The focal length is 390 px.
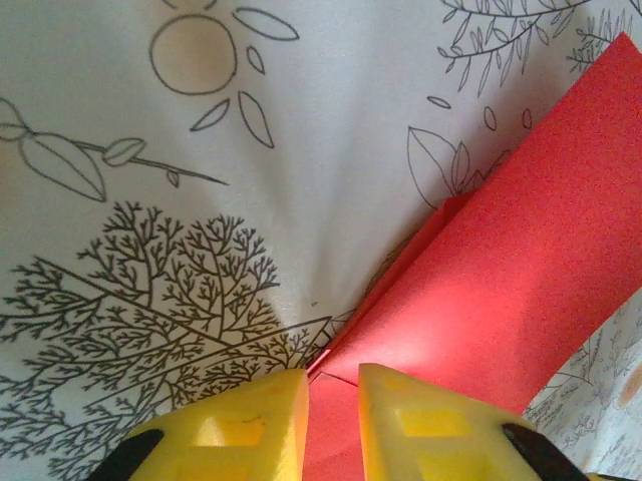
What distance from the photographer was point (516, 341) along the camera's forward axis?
0.120 metres

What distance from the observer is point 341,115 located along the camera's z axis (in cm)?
7.4

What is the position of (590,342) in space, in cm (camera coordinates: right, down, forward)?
(13.2, 5.0, 19.2)

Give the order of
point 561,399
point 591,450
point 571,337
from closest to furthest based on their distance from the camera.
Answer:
point 571,337 < point 561,399 < point 591,450

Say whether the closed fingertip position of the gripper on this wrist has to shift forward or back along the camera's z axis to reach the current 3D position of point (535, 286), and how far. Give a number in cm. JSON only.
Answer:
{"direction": "forward", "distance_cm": 2.0}

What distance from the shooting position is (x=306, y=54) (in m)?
0.066

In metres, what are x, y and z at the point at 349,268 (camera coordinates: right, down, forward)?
(0.006, 0.006, 0.089)

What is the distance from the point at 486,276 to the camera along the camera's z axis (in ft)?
0.344

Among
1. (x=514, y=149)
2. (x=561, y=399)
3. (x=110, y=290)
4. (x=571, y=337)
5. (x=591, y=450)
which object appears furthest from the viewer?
(x=591, y=450)

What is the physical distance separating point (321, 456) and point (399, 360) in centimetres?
3.3

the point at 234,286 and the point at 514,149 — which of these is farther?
the point at 514,149

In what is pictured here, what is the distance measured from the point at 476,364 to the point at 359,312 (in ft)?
0.158

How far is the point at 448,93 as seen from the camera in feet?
0.283

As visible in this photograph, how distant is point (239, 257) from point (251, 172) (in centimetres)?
1.6

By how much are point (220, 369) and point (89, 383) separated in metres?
0.023

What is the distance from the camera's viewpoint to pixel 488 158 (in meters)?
0.101

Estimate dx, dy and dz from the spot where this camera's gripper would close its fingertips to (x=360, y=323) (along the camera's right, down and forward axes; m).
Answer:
(0.007, -0.015, 0.000)

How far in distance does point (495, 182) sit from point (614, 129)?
0.115 feet

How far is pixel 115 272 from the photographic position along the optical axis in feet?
0.204

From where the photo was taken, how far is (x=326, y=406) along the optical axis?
9.8 cm

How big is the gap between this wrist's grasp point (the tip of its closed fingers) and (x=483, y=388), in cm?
5.8

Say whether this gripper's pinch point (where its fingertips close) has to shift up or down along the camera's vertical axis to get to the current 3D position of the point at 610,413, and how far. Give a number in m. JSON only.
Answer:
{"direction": "down", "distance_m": 0.081}

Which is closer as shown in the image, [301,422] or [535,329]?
[301,422]

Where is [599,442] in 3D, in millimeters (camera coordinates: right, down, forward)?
(194, 142, 273)

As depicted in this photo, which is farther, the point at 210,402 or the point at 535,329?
the point at 535,329

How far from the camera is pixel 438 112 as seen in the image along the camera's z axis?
0.284ft

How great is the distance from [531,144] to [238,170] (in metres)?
0.072
